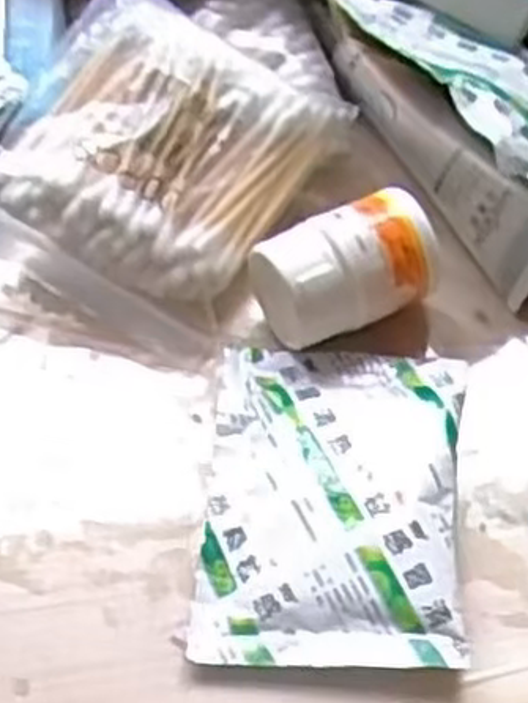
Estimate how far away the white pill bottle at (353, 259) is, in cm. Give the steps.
Edges: (259, 305), (434, 232)
Actual size ≈ 5.4 cm
Size in pixels = √((434 - 259)² + (305 - 232)²) = 190 px
Focal length ≈ 1110 px
Distance from the camera = focal length · actual size / size in pixels = 1110 · 5.4 / 190 = 31.5 cm
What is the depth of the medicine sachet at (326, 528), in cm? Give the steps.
Edges: (326, 351), (326, 668)
Actual size ≈ 8.5 cm
Size in pixels = 668 - 351 = 317 px
Distance from the camera = focal length · actual size / size in pixels = 1110 · 8.5 / 317 = 29.8 cm
